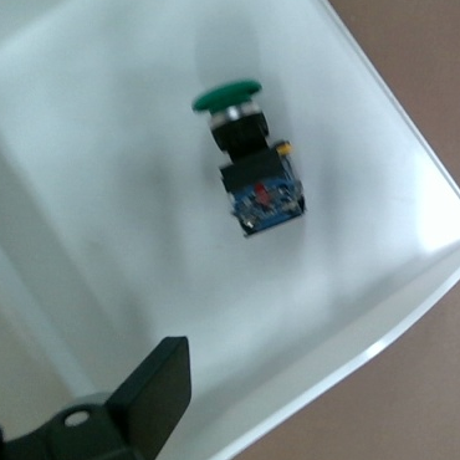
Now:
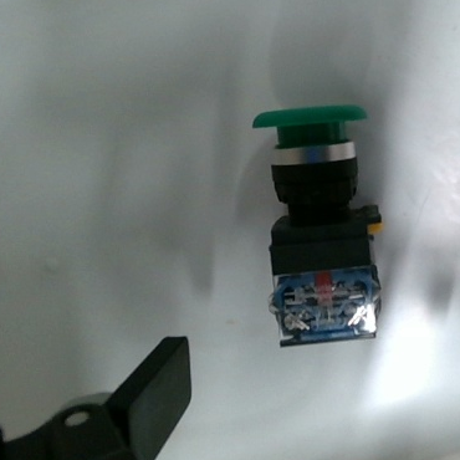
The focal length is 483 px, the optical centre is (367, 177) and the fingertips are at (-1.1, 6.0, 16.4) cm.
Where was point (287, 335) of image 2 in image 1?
[247, 229]
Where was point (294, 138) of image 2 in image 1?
[218, 108]
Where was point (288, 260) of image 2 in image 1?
[233, 182]
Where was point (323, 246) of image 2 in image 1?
[253, 167]
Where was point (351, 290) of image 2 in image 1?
[278, 189]
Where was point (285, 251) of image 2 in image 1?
[231, 178]
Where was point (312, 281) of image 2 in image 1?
[252, 191]
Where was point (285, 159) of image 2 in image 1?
[217, 124]
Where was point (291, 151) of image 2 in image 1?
[219, 117]
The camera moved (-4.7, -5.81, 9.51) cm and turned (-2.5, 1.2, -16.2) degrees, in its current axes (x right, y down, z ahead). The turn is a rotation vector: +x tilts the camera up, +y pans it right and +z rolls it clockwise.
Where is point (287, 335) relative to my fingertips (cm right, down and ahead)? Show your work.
Match in image 1: (247, 229)
Lens distortion: small
With the camera's turn undone = (247, 229) rotated by (2.5, -1.2, 16.2) degrees = (230, 171)
Disparity in y = 171 - 335 = -164 px
Pixels from centre = 171 - 177 = -6 px
Depth = (focal length · move down - pixels from centre · move ahead) / disparity = (483 · (-5.81) - (-6) · 9.51) / (-164) = (-2806.23 - (-57.06)) / (-164) = -2749.17 / (-164) = 16.8 cm
Right of the camera = (x - centre x) · depth / focal length = (287 - 367) · 16.8 / 483 = -2.8 cm
Down from the camera = (y - centre y) · depth / focal length = (335 - 177) · 16.8 / 483 = 5.5 cm
Offset = (right, down, depth) - fingertips = (-2.8, 5.5, 16.8) - (-1.1, 6.0, 16.4) = (-1.7, -0.5, 0.4) cm
Would the fingertips close on that exact spot? yes
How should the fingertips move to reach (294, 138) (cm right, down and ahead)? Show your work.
Match in image 1: (218, 108)
Lens distortion: small
With the camera's turn undone = (218, 108) rotated by (2.5, -1.2, 16.2) degrees = (234, 45)
Disparity in y = 45 - 138 = -93 px
Pixels from centre = 45 - 177 = -132 px
Depth = (focal length · move down - pixels from centre · move ahead) / disparity = (483 · (-5.81) - (-132) · 9.51) / (-93) = (-2806.23 - (-1255.32)) / (-93) = -1550.91 / (-93) = 16.7 cm
Right of the camera = (x - centre x) · depth / focal length = (294 - 367) · 16.7 / 483 = -2.5 cm
Down from the camera = (y - centre y) · depth / focal length = (138 - 177) · 16.7 / 483 = -1.3 cm
Offset = (right, down, depth) - fingertips = (-2.5, -1.3, 16.7) - (-1.1, 6.0, 16.4) = (-1.4, -7.3, 0.3) cm
Would the fingertips close on that exact spot? no
